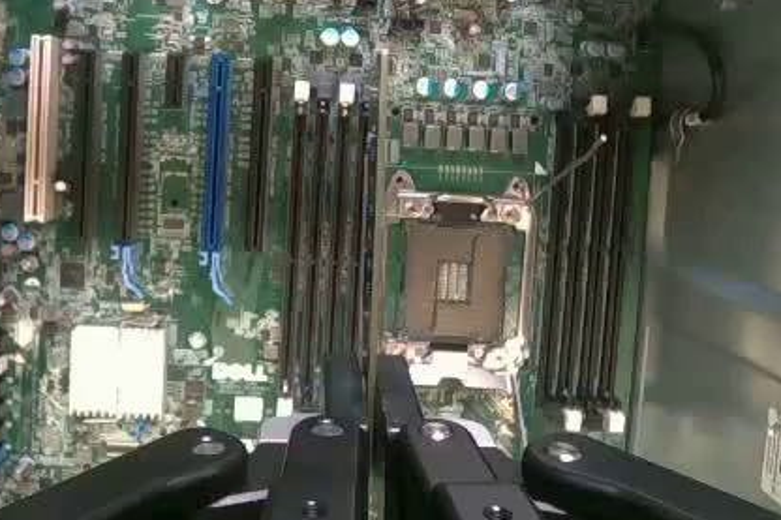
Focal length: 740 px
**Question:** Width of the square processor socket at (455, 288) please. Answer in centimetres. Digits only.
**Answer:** 4.9

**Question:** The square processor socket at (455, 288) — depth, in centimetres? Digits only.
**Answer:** 35.2

